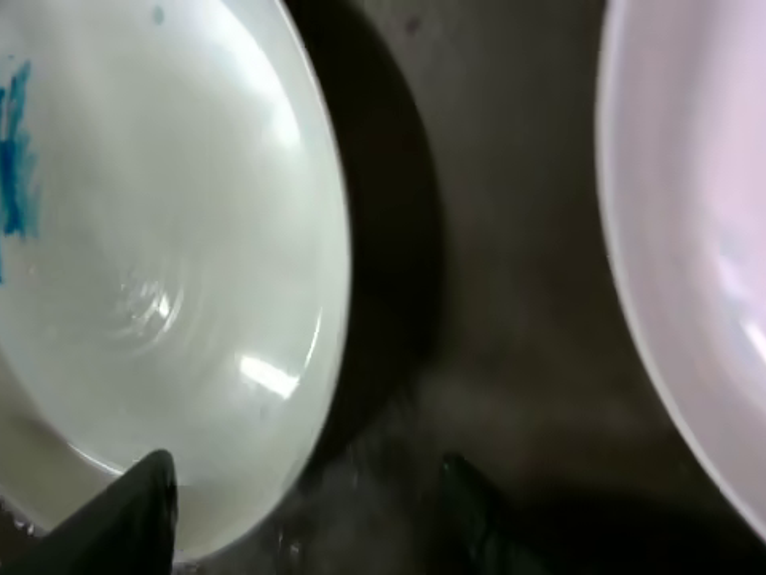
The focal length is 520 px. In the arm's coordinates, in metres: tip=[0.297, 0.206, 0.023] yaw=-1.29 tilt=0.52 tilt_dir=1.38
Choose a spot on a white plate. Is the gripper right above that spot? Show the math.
White plate: pixel (99, 165)
Spot straight below the gripper: (370, 406)
Gap right in the image ≈ -0.088 m
Gap up in the image ≈ 0.057 m
Image right, in the arm's axes = (cos(yaw), sin(yaw)) = (cos(-1.29), sin(-1.29)) = (0.277, -0.961)
Image up, in the arm's axes = (-sin(yaw), cos(yaw)) = (0.961, 0.277)
Move = gap right × image right + gap up × image up = -0.088 × (0.277, -0.961) + 0.057 × (0.961, 0.277) = (0.030, 0.100) m
New position = tip + move = (0.297, 0.206) + (0.030, 0.100) = (0.327, 0.306) m
Length of the move = √(0.030² + 0.100²) = 0.104 m
Lined up (within 0.02 m)? 0.104 ≥ 0.02, so no
